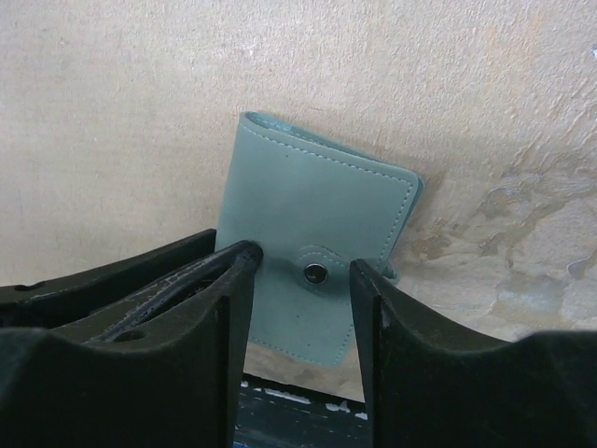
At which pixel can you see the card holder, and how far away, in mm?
(312,200), 149 mm

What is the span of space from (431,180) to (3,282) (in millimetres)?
304

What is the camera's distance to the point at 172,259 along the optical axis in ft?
0.54

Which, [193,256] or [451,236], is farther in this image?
[193,256]

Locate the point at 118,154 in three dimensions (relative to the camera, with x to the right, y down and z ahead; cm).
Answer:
(-9.4, -3.8, 18.4)

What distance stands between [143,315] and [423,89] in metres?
0.12

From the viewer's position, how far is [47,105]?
185 millimetres

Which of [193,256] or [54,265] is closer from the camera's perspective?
[193,256]

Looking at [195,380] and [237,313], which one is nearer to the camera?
[195,380]

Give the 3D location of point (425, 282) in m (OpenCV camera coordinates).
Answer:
(0.054, 0.024, 0.162)

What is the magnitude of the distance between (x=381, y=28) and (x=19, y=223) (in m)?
0.24

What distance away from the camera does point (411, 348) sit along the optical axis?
6.8 cm

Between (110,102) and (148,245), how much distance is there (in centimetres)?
7.7

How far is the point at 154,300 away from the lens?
12.7cm

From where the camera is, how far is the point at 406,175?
0.447ft

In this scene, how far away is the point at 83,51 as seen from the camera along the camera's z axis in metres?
0.17

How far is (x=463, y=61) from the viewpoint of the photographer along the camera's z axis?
0.12 m

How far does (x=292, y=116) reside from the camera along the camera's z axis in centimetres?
14.9
